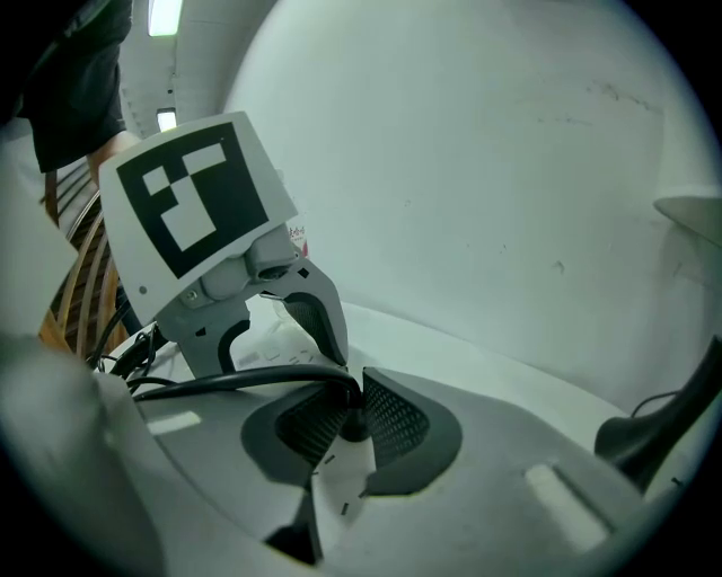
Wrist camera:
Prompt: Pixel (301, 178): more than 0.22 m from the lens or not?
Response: yes

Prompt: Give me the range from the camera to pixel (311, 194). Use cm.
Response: roughly 33.3 cm

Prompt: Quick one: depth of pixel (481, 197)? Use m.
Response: roughly 0.145 m

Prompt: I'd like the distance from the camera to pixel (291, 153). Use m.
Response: roughly 0.339 m

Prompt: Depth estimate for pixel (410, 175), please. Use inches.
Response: roughly 7.4 in

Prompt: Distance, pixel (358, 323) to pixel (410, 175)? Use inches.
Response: roughly 8.9 in

